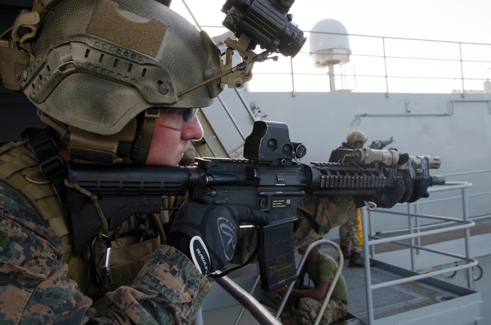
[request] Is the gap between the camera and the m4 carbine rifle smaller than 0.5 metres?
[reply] no
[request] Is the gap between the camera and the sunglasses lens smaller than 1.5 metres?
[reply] yes
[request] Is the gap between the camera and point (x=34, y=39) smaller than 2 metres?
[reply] yes
